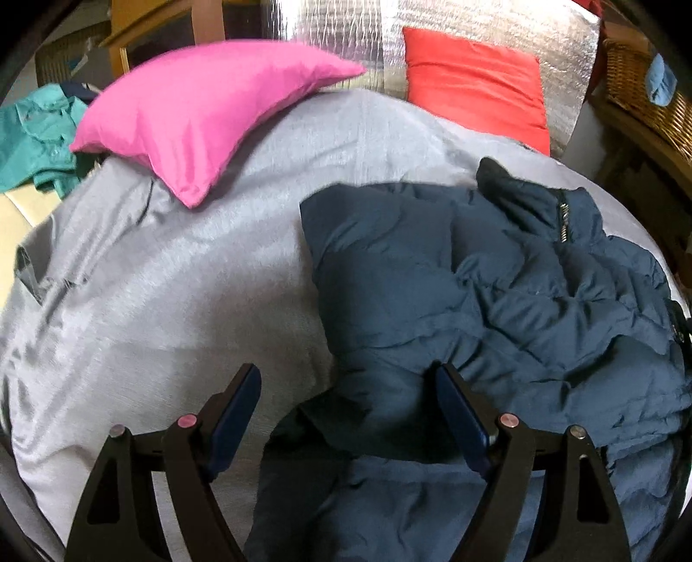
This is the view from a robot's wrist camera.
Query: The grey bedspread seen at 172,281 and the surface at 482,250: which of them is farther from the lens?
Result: grey bedspread seen at 172,281
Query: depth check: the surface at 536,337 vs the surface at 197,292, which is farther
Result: surface at 197,292
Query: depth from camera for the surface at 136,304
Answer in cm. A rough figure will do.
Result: 18
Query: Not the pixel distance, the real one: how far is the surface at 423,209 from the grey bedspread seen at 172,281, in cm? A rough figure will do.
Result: 21
